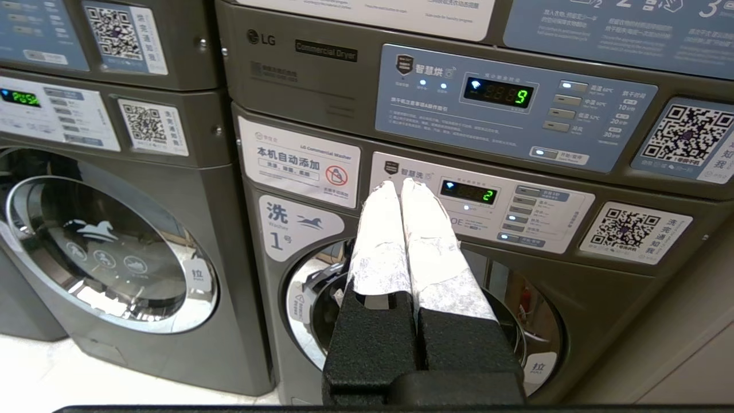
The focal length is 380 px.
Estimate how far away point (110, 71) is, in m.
0.54
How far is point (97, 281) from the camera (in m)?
0.91
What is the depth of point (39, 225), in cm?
81.8
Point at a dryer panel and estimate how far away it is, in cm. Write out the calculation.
Location: (499, 95)
Opposite edges: (466, 159), (484, 44)
Apparent size = sqrt((484 - 466)^2 + (159 - 44)^2) = 116 px
Actual size: about 13.1 cm
Distance = focal length * actual size / apparent size = 380 * 13.1 / 116 = 42.9 cm
